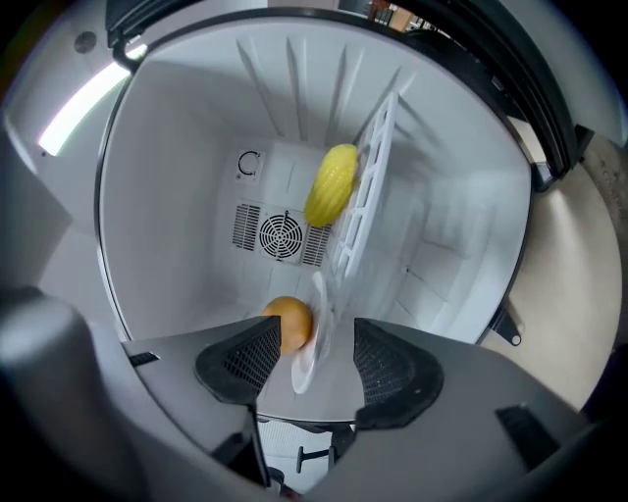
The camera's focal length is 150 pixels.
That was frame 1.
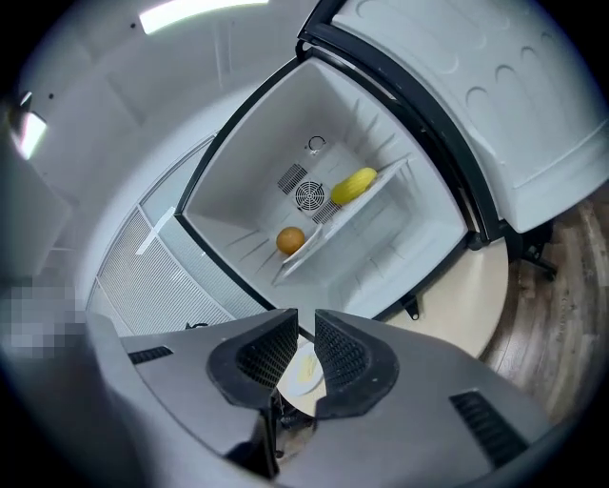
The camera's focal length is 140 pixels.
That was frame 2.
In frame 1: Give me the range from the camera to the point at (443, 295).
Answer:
16.4 cm
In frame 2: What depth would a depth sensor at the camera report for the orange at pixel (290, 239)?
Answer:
30.9 cm
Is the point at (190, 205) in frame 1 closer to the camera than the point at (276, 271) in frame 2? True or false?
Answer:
true
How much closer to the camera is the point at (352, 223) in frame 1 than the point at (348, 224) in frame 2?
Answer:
27.0 cm
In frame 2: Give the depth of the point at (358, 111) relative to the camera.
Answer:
18.6 cm
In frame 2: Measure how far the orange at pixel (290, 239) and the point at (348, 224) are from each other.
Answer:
18.5 cm
